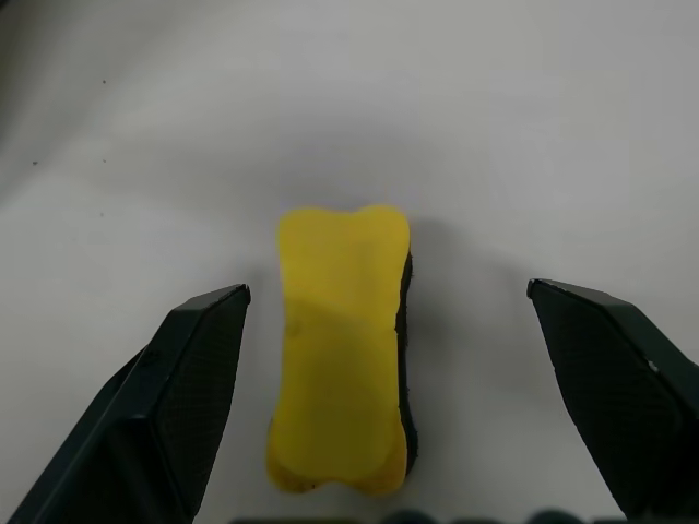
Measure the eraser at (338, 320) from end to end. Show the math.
Physical span ≈ 6.3 cm
Opposite edges: (337, 481), (340, 211)
Span in pixels = √((340 - 337)² + (481 - 211)²) = 270 px
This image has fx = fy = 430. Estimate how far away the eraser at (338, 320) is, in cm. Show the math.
Depth = focal length · physical span / span in pixels = 430 · 6.3 / 270 = 10.0 cm
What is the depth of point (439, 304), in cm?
12.0
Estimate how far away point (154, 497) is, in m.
0.063
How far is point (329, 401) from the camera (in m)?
0.095
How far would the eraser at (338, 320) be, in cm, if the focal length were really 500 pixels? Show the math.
Depth = focal length · physical span / span in pixels = 500 · 6.3 / 270 = 11.7 cm
